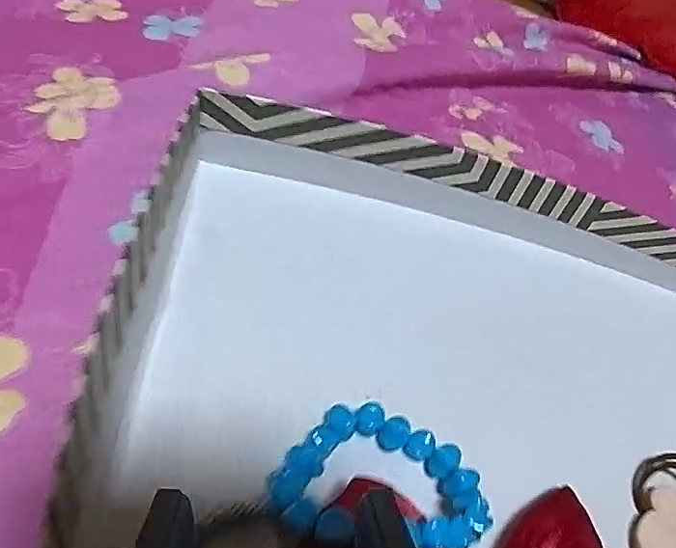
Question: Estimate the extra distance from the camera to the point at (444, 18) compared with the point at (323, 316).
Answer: about 19.6 centimetres

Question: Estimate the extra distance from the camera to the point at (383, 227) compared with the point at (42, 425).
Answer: about 8.9 centimetres

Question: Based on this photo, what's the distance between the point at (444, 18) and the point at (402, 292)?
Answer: about 27.0 centimetres

